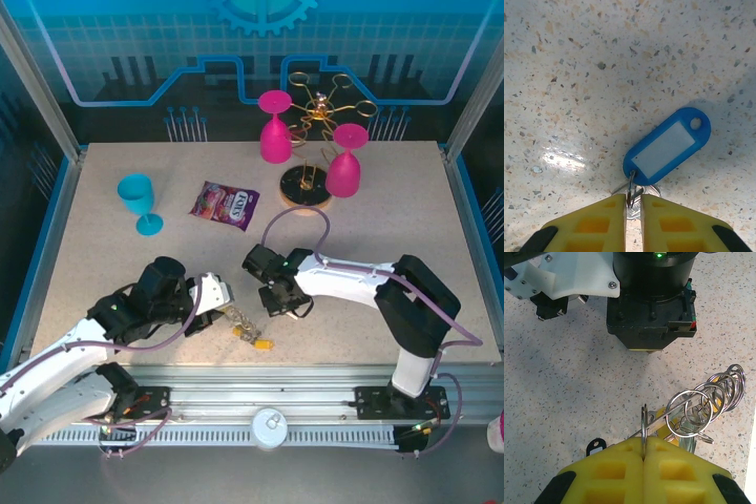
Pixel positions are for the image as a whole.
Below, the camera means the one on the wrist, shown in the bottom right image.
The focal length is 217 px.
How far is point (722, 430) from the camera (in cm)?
21.9
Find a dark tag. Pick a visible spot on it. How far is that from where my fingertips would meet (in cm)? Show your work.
Where the fingertips would meet: at (643, 449), depth ~ 9.3 cm
Dark tag: at (595, 446), depth ~ 22.4 cm
Ahead = object depth - fingertip depth = 22.4 - 9.3 = 13.1 cm
Right of the fingertips ~ -4.8 cm
Down from the fingertips ~ 4.5 cm
Distance = sqrt(ahead**2 + right**2 + down**2) = sqrt(13.1**2 + (-4.8)**2 + 4.5**2) = 14.7 cm
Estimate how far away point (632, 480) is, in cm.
6.1
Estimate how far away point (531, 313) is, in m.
0.315
